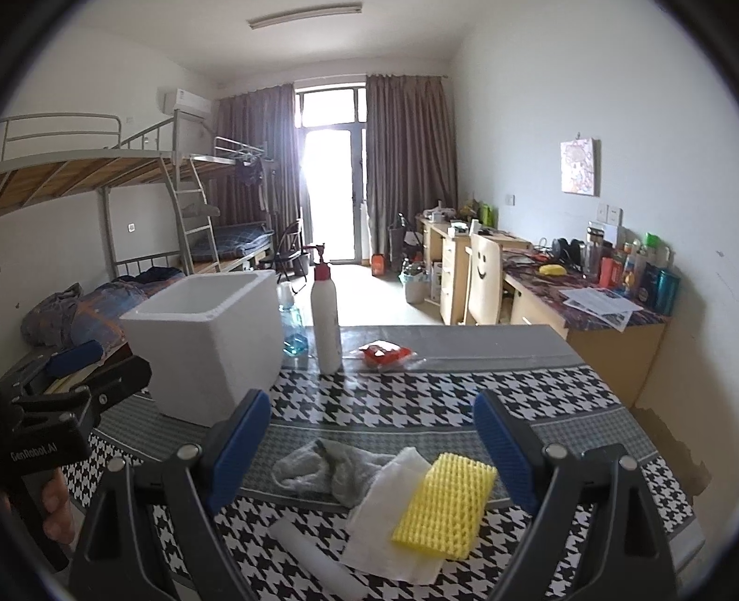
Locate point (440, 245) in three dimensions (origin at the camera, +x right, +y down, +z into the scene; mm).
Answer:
(667, -522, 2624)

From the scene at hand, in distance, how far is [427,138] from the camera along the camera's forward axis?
10.928 ft

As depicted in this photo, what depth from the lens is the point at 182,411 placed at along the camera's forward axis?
0.307 meters

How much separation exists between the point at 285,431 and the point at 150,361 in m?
0.199

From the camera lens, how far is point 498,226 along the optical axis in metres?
2.290

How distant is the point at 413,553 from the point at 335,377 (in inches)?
11.56

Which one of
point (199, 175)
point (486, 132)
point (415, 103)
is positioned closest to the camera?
point (486, 132)

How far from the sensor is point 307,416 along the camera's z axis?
0.349 m

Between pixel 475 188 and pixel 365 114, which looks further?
pixel 365 114

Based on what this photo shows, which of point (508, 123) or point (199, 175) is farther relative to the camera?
point (199, 175)

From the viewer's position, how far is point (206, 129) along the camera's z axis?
3.025 meters

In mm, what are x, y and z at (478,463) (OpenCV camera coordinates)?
(111, 163, 240)

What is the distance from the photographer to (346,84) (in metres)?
3.144

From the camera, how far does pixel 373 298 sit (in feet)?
9.333

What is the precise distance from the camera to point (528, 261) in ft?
3.636

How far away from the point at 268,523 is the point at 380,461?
0.134 m

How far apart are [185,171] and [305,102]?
6.915 ft
